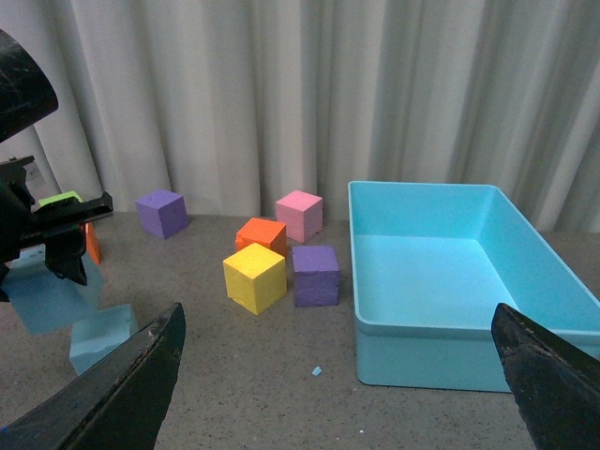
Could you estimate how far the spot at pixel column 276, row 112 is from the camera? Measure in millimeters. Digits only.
644
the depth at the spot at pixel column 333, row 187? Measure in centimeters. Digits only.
72.6
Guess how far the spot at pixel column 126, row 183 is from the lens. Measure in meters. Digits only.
0.698
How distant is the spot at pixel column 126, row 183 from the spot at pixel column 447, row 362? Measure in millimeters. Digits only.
618
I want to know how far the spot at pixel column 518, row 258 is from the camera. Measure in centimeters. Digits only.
50.3
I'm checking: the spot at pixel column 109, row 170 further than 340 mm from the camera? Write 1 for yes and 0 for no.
1
